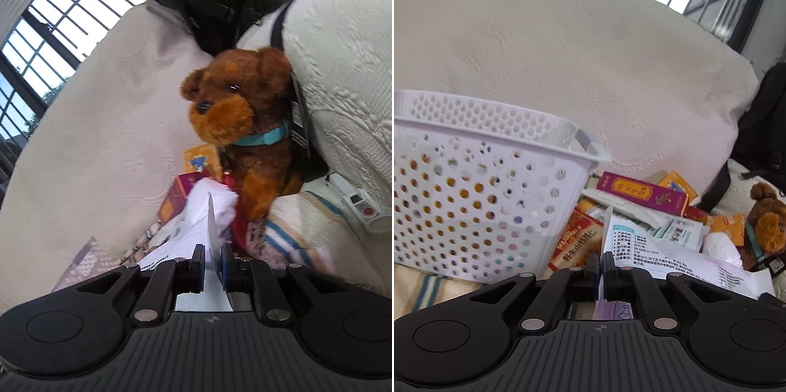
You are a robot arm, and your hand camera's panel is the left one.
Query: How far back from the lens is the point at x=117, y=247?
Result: 575 millimetres.
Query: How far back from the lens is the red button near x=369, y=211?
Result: 173 millimetres.
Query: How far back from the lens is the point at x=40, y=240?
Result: 591 millimetres.
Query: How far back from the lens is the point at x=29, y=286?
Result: 701 millimetres.
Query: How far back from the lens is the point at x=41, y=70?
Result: 1742 millimetres.
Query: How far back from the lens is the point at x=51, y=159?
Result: 485 millimetres.
